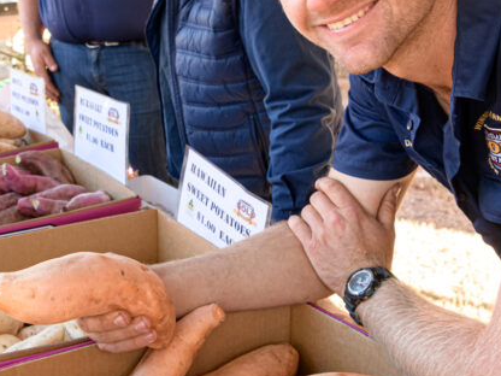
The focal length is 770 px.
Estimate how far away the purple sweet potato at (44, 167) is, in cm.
238.7
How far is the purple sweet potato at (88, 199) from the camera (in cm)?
200.4
